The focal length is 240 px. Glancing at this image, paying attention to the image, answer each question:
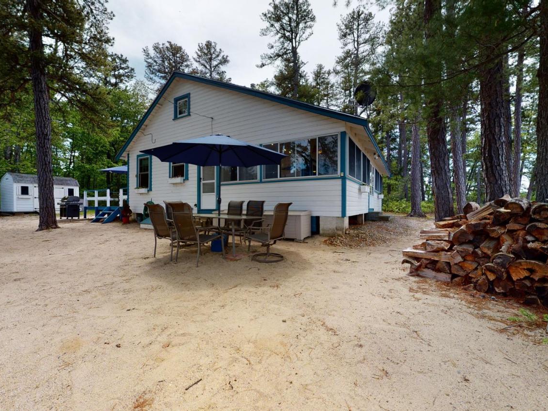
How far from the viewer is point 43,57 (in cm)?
828

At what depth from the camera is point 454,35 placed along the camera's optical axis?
3559mm

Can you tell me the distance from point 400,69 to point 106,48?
11.1m

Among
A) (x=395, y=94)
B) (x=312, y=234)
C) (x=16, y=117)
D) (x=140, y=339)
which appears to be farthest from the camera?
(x=16, y=117)

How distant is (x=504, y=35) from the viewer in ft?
11.0

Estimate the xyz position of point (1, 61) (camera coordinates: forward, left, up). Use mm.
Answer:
(8032, 9092, 4781)

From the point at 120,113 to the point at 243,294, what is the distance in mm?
24282

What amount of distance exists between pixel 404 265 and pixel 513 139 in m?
16.2

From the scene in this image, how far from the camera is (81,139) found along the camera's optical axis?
823 inches

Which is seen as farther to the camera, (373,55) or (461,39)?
(373,55)

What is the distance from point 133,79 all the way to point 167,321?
26307 mm

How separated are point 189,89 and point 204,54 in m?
10.9

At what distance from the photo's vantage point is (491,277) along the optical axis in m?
2.68

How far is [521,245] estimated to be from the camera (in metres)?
2.46

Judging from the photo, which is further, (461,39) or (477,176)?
(477,176)

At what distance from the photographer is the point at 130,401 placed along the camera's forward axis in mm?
1306

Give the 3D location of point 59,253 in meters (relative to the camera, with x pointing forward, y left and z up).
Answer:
(5.03, 4.49, -1.00)

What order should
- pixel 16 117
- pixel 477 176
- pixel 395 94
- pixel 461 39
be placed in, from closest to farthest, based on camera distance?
pixel 461 39
pixel 395 94
pixel 16 117
pixel 477 176

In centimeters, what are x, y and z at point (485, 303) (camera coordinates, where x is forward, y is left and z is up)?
(252, -223, -104)

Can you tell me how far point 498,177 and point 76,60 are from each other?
13714 mm

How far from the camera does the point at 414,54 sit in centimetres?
397

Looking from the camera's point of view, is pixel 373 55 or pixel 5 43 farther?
pixel 5 43

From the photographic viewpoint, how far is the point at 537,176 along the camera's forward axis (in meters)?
3.43
